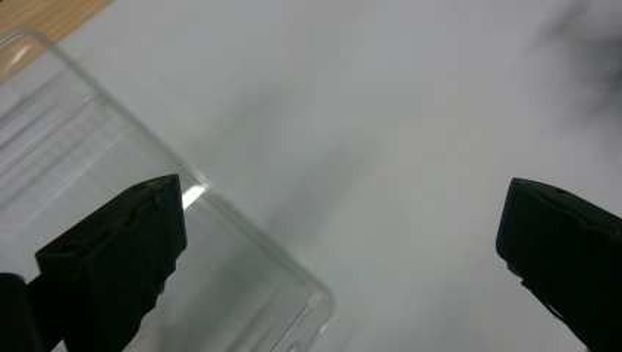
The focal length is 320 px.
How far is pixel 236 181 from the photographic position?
25.7 cm

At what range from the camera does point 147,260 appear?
0.237ft

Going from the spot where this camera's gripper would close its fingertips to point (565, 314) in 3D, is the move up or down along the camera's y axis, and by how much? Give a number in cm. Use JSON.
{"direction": "down", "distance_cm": 2.2}

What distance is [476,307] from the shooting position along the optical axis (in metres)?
0.246

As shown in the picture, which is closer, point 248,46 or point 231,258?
point 231,258

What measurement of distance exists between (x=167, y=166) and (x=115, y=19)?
150 millimetres

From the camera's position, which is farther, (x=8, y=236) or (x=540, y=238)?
(x=8, y=236)

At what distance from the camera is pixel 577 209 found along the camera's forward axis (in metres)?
0.068

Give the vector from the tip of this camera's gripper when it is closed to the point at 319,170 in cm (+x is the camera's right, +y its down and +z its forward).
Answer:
(-0.3, -1.2, 15.2)

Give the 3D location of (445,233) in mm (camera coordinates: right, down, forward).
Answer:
(110, 47, 260)

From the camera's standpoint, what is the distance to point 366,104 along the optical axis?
286mm

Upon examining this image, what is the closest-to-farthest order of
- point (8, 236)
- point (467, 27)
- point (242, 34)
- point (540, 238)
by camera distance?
1. point (540, 238)
2. point (8, 236)
3. point (242, 34)
4. point (467, 27)

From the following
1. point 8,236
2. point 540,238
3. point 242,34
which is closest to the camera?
point 540,238

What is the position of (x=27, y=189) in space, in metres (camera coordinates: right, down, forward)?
(-0.217, 0.010, 0.241)

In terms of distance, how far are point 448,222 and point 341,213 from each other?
3.53 inches

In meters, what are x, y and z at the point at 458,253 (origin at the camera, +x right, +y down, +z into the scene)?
(0.119, 0.062, 0.257)

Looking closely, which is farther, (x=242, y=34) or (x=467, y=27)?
(x=467, y=27)

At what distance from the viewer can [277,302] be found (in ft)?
0.772

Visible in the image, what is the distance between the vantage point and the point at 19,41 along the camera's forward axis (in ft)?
0.893

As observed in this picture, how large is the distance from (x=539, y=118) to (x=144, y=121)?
1.161 ft

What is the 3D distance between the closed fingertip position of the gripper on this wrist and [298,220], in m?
0.143

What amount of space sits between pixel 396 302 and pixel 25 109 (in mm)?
335

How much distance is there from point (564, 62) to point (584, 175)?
0.118 metres

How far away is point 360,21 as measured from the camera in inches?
12.17

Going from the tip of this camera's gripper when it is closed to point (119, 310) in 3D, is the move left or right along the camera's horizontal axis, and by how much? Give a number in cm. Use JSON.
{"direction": "left", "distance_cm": 4.8}

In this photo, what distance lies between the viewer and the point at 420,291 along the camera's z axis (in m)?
0.246

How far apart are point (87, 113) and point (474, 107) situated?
33.8 centimetres
